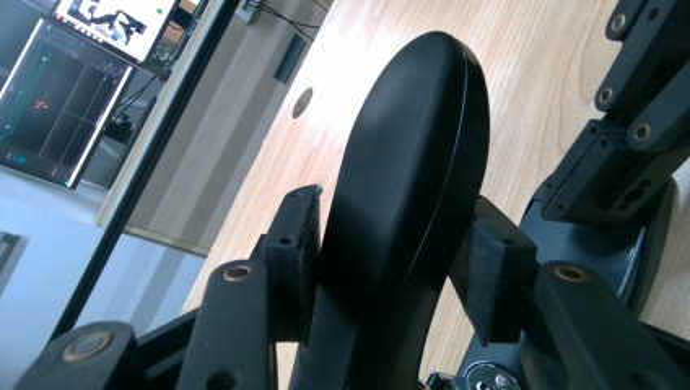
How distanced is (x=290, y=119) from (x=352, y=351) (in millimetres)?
458

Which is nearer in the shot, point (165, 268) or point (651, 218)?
point (651, 218)

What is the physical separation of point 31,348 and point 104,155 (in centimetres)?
99.4

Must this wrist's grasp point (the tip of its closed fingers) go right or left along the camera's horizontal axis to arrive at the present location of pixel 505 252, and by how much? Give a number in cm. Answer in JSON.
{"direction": "right", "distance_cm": 2.0}

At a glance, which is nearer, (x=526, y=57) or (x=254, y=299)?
(x=254, y=299)

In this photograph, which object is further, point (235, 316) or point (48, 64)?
point (48, 64)

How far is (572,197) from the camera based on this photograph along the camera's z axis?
4.72 inches

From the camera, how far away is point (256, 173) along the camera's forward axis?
526 millimetres

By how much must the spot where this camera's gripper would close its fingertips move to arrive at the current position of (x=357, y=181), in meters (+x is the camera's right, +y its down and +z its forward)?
(-0.008, -0.010, -0.030)

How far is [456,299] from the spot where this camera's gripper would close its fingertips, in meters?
0.103

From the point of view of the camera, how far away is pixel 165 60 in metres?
1.670

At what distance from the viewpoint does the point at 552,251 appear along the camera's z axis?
14.2cm

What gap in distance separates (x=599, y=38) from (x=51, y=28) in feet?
6.207

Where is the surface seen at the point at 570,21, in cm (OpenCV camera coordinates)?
(13.0, -9.9, 20.0)

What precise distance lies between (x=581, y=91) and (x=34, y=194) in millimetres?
1643

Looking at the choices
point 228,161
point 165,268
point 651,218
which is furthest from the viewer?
point 228,161

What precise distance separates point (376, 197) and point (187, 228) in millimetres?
1481

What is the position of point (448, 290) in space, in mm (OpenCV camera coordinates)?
(57, 53, 193)

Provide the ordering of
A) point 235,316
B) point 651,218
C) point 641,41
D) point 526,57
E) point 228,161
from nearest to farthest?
point 235,316 < point 641,41 < point 651,218 < point 526,57 < point 228,161

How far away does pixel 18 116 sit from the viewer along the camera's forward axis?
4.569 feet

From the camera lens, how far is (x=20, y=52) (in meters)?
1.383

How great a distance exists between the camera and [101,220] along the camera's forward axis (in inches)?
48.38

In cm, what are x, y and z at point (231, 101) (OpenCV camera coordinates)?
(-45.8, -37.6, 143.8)

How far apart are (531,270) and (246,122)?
152.5 centimetres

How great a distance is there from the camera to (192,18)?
1.630 meters

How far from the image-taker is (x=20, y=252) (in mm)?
1108

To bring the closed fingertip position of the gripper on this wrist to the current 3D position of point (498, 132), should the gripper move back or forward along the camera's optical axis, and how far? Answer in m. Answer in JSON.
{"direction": "forward", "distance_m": 0.097}
